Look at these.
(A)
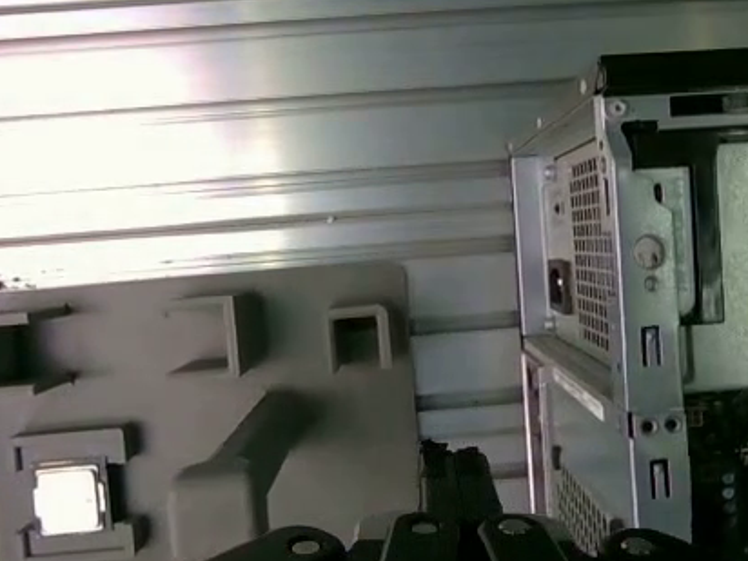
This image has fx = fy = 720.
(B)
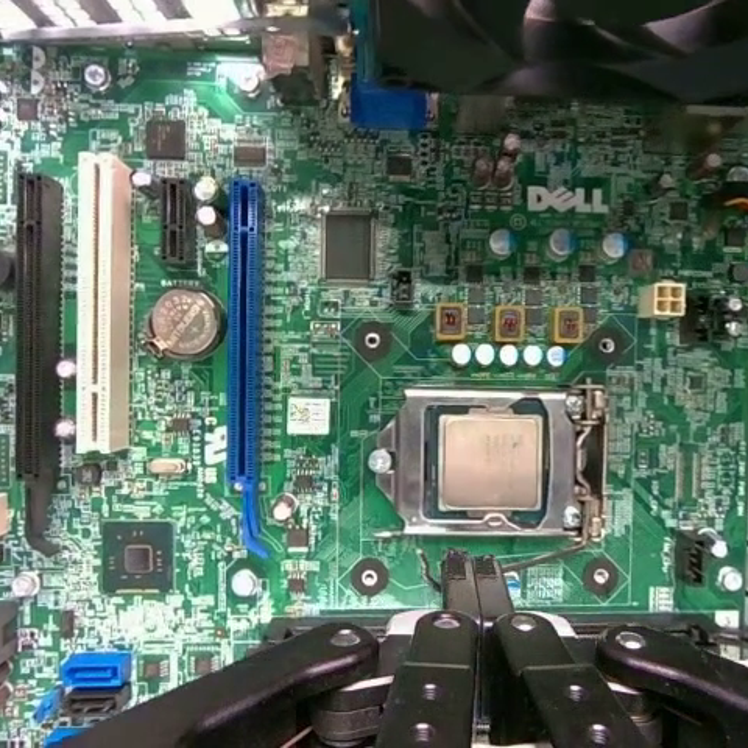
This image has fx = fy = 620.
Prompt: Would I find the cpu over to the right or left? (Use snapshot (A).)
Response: Left.

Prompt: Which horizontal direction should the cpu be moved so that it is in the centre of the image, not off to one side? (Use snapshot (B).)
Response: Left.

